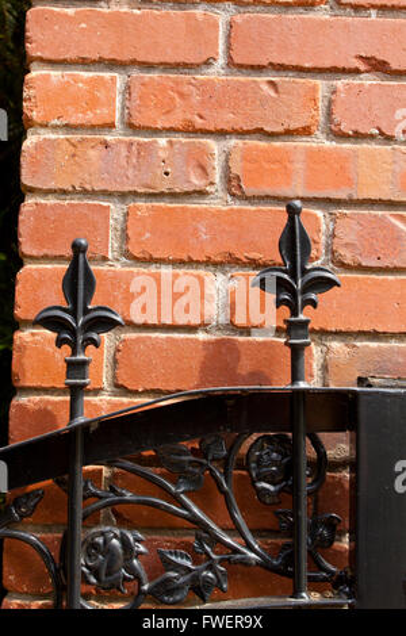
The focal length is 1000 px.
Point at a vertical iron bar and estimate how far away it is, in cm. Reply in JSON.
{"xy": [298, 298], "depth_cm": 95.0}
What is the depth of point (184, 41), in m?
1.040
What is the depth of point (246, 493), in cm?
102.0
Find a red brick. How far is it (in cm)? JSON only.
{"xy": [127, 294], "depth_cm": 103.3}
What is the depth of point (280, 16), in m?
1.044
